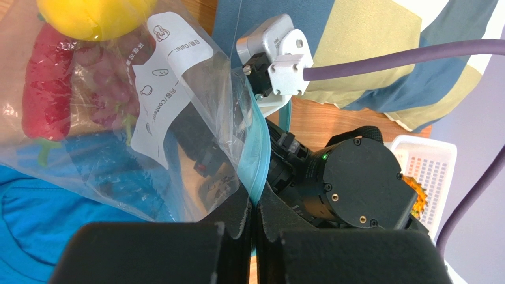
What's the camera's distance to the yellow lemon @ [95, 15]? 20.1 cm.
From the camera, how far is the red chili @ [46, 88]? 21.4 cm.
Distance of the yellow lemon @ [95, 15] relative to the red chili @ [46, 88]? 7.5 cm.
